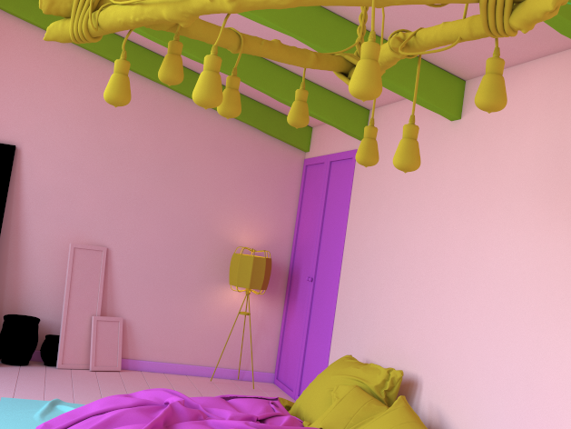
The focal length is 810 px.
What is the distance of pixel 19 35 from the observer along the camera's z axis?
841 cm

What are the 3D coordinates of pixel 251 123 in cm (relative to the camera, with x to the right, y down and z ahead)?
(-39, -102, 897)

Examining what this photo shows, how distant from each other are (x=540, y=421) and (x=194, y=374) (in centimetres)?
516

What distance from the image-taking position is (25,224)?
845 centimetres

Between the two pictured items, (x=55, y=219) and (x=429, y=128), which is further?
(x=55, y=219)

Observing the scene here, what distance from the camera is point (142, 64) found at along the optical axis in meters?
8.64

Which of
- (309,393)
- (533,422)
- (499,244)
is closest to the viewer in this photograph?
(533,422)

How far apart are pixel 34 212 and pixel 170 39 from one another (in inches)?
105

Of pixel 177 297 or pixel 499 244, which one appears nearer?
pixel 499 244

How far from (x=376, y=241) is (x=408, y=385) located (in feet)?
4.60

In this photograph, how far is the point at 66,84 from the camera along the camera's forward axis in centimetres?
855

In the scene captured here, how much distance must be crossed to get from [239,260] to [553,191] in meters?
4.58

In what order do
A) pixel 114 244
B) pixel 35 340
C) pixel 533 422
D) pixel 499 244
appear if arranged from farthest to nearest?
pixel 114 244, pixel 35 340, pixel 499 244, pixel 533 422

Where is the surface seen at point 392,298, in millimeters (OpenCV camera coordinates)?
(850, 665, 6441)

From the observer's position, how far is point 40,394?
277 inches

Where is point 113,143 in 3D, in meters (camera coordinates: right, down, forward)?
(-1.87, -0.77, 8.69)

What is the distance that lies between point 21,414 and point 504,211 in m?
3.95

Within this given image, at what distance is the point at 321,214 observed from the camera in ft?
27.6

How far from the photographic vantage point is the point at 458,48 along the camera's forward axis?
5220 mm

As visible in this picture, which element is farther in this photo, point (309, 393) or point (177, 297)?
point (177, 297)

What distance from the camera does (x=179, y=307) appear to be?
8.90m

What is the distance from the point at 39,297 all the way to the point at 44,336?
1.36 ft

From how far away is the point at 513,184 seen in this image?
4967mm
